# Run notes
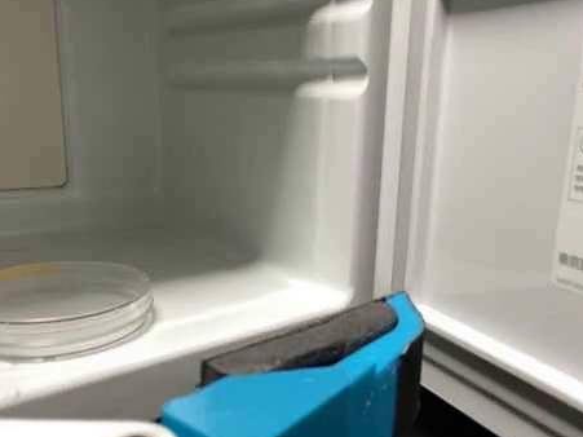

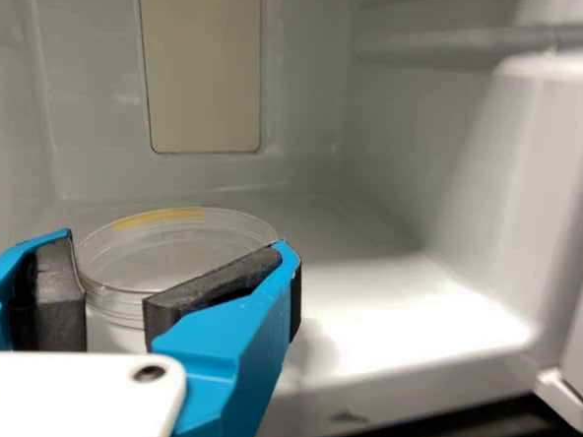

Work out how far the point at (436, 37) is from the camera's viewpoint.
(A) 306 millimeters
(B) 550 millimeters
(A) 306 millimeters
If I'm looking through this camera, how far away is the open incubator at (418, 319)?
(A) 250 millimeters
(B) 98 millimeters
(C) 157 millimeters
(A) 250 millimeters
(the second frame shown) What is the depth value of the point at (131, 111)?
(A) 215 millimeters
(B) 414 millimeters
(B) 414 millimeters
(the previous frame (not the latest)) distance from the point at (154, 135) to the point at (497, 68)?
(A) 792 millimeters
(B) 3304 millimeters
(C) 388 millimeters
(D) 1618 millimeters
(C) 388 millimeters
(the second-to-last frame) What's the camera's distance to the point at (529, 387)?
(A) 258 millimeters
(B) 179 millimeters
(A) 258 millimeters
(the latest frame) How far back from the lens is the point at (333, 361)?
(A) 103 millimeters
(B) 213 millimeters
(B) 213 millimeters
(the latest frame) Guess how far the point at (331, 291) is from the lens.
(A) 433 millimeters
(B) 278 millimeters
(B) 278 millimeters
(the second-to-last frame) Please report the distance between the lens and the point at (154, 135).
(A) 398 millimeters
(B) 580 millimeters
(B) 580 millimeters
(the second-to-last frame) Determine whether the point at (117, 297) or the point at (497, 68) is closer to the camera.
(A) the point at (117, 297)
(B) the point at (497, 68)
(B) the point at (497, 68)
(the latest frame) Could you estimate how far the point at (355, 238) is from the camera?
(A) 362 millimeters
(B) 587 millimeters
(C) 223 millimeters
(A) 362 millimeters
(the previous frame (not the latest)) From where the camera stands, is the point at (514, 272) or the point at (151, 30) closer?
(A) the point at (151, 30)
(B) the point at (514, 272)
(B) the point at (514, 272)
